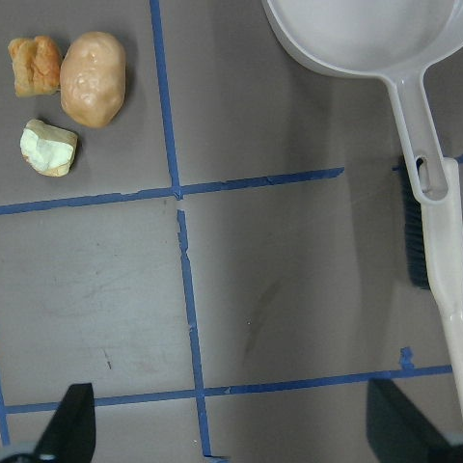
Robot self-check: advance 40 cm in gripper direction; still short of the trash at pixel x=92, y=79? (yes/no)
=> No
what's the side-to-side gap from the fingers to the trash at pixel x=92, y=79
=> Left: 112 mm
